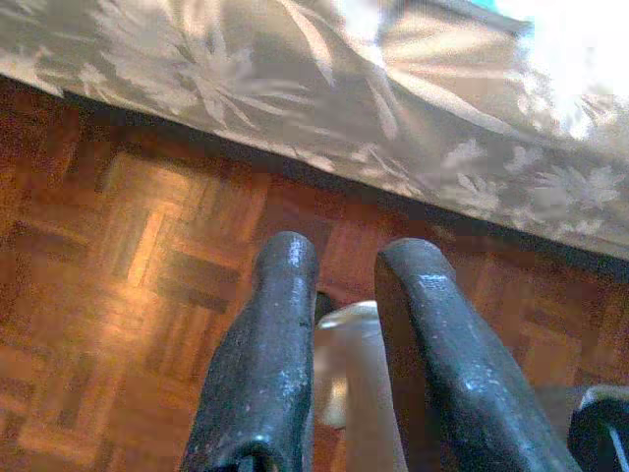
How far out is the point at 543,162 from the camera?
343mm

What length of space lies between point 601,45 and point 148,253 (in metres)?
0.66

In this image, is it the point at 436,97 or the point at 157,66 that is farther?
the point at 157,66

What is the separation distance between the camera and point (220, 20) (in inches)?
11.45

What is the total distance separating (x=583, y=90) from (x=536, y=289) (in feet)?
1.75

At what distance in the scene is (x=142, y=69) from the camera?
1.244 ft

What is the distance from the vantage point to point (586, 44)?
28.8 centimetres

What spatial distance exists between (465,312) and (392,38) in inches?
10.63

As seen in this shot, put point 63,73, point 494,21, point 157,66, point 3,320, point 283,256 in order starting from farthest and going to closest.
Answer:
1. point 3,320
2. point 63,73
3. point 157,66
4. point 494,21
5. point 283,256

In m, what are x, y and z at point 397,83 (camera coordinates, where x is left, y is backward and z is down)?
(-0.064, -0.302, -0.118)

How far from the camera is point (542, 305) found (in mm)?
736

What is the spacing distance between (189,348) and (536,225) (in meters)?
0.56

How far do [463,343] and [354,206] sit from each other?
645 mm

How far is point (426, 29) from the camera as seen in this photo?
11.10 inches

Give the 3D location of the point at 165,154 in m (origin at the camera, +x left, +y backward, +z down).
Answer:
(0.259, -0.686, -0.142)

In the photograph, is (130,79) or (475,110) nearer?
(475,110)

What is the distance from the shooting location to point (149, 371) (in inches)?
26.39

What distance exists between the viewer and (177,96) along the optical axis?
41.3cm

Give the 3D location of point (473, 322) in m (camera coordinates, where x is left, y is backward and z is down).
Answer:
(-0.026, -0.066, 0.014)

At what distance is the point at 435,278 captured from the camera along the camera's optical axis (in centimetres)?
7.5

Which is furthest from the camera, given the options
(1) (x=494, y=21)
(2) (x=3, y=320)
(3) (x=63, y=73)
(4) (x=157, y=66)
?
(2) (x=3, y=320)

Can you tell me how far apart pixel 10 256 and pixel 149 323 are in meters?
0.26
